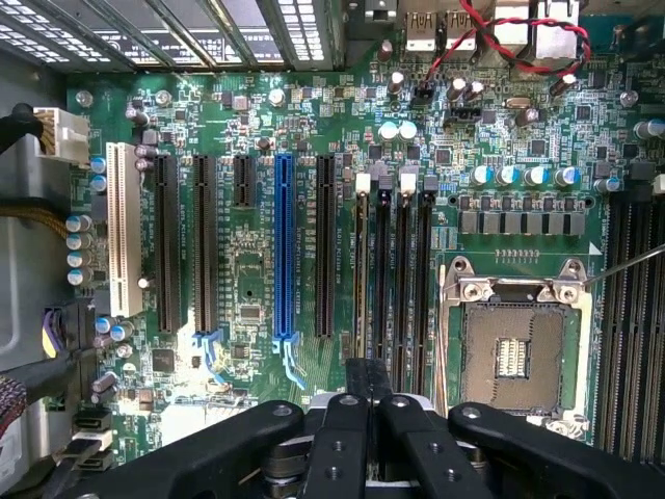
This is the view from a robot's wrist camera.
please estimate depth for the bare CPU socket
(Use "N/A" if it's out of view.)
roughly 20.4 cm
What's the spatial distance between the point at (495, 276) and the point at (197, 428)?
roughly 17.3 cm
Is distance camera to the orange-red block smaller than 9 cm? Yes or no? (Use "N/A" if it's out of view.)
N/A
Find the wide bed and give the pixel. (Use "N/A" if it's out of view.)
N/A
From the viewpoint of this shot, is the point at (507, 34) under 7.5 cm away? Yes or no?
no
